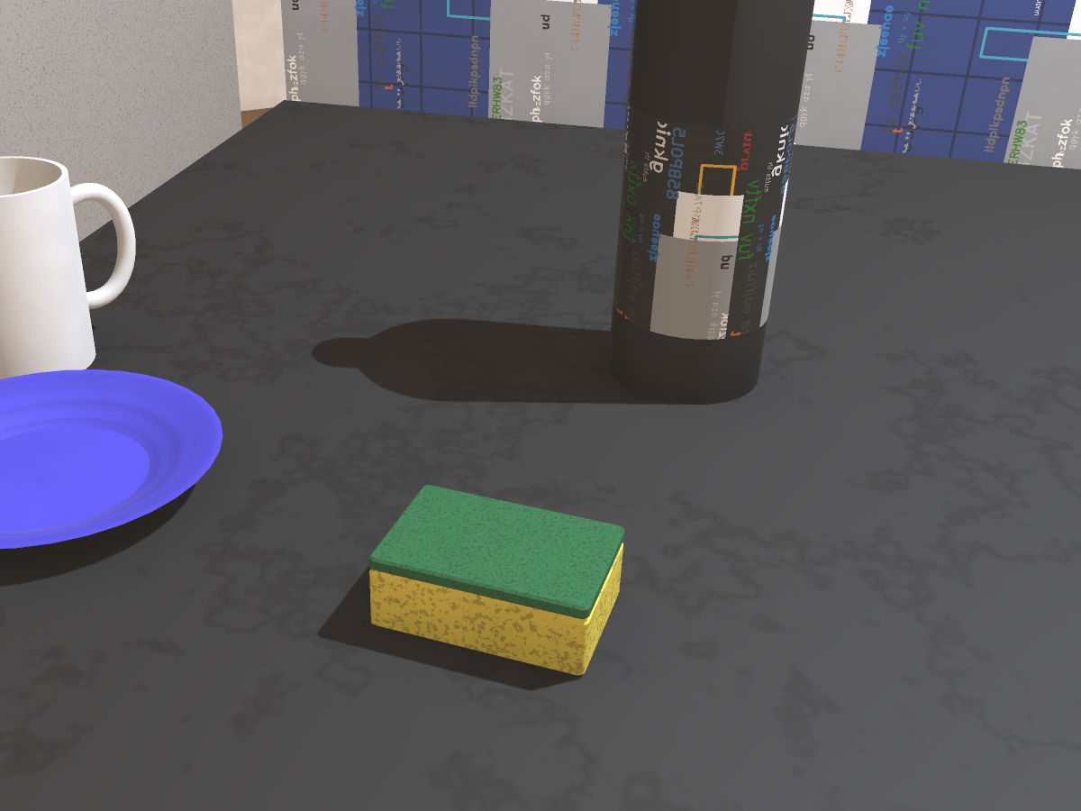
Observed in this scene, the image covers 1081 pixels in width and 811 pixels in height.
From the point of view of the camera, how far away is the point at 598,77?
1.16 metres

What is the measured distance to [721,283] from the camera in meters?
0.62

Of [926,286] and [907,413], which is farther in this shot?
[926,286]

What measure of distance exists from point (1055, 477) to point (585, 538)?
275mm

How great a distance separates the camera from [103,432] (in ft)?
1.94

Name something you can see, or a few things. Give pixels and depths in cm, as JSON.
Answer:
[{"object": "sponge", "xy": [497, 578], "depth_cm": 45.1}]

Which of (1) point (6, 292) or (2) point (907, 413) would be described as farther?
(2) point (907, 413)

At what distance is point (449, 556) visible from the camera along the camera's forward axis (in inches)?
18.16

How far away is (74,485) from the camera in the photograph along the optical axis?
21.59 inches

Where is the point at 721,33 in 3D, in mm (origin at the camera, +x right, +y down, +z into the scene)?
(85, -176, 557)

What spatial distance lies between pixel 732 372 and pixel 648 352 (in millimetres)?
48

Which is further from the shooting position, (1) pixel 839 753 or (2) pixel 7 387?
(2) pixel 7 387

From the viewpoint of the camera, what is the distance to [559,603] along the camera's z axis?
440 mm

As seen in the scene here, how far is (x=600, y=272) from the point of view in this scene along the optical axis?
0.82 m

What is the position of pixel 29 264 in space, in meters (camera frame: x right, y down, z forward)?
(-0.264, -0.073, 0.608)

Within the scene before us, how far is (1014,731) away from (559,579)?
7.01 inches

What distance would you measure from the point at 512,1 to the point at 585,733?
872mm

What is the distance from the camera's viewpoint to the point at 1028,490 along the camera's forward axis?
1.931ft
